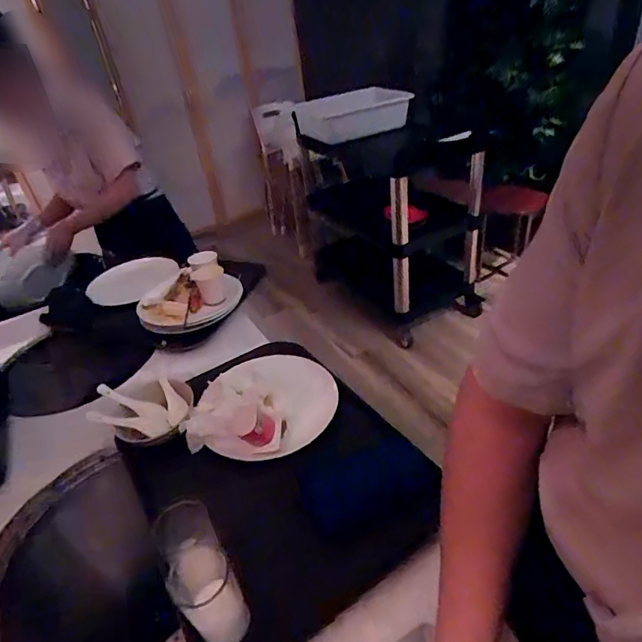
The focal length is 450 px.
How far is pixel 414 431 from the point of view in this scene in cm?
219.2

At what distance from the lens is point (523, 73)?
215.8 cm

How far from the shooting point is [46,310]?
1.206 meters

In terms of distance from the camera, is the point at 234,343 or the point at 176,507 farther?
the point at 234,343

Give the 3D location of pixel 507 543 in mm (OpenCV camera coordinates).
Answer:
(159, 189, 380)

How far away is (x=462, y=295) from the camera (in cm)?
225.3

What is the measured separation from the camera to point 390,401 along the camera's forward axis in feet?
7.229

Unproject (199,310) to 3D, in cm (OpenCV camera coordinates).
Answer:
(-27.8, -2.3, 102.4)

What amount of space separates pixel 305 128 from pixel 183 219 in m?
0.758

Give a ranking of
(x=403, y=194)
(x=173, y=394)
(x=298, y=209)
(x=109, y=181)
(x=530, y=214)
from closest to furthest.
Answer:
1. (x=173, y=394)
2. (x=109, y=181)
3. (x=403, y=194)
4. (x=298, y=209)
5. (x=530, y=214)

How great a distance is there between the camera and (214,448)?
69.3 cm

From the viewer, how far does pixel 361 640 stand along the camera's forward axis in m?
0.492

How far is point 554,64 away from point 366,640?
2.562m

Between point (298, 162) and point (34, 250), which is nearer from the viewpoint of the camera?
point (34, 250)

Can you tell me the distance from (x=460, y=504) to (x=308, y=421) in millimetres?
361

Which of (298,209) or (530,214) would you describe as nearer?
(298,209)

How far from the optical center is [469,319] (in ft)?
7.535

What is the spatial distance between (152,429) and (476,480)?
1.950ft

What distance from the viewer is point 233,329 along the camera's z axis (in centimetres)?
103.5

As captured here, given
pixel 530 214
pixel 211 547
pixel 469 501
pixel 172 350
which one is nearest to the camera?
pixel 469 501

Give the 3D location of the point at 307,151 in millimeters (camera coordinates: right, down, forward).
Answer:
(-66, -803, 2120)

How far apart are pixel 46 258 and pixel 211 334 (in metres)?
0.931

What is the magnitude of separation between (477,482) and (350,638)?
258mm
